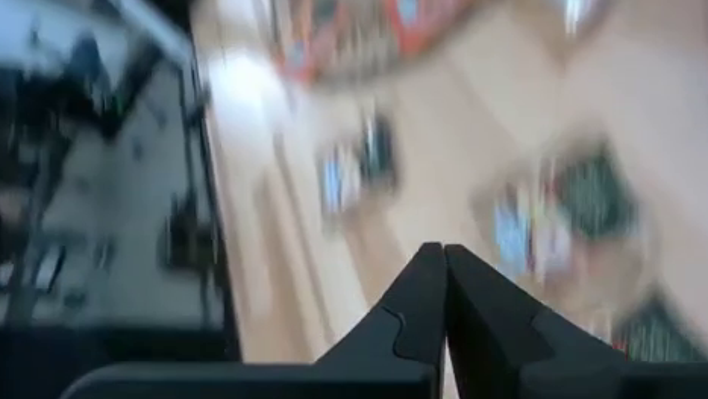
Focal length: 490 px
**I want the one farther from the camera, point (x=343, y=85) or point (x=652, y=135).**
Point (x=343, y=85)

**i need the depth for point (x=260, y=311)**
Approx. 0.401 meters

**What distance separates point (x=375, y=93) from the camera?**
Approx. 0.350 meters

**Work out how far point (x=449, y=237) is from the camera's viewpoint.**
Approx. 0.273 meters

**Could you estimate how far point (x=702, y=222) is from the camera?**
Approx. 0.180 meters

